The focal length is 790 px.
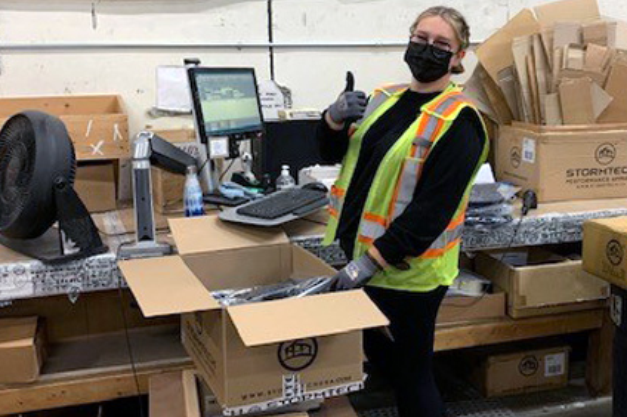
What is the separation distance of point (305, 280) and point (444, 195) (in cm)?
48

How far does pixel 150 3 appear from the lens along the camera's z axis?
326 centimetres

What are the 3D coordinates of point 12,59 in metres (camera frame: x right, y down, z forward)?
(-1.19, -0.59, 3.16)

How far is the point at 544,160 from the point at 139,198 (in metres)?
1.59

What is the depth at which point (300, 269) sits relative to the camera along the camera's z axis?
236 centimetres

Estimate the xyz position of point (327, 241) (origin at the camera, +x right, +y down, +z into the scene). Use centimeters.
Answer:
(5, 10, 246)

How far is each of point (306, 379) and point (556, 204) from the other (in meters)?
1.56

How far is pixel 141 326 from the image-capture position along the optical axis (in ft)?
9.67

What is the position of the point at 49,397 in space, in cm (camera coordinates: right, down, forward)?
(-82, 59, 252)

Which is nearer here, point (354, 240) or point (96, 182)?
point (354, 240)

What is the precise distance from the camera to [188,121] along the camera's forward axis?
3353mm

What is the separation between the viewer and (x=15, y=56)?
3.16 metres

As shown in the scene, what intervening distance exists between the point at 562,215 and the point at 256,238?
122 centimetres

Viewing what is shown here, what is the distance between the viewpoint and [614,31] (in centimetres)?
323

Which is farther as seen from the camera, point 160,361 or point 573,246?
point 573,246

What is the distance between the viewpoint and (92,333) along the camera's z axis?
114 inches

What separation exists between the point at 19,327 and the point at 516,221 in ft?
5.67

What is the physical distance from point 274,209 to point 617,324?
1279 millimetres

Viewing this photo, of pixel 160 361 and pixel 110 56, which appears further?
pixel 110 56

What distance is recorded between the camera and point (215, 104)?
2.73m

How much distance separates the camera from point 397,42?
3548 mm
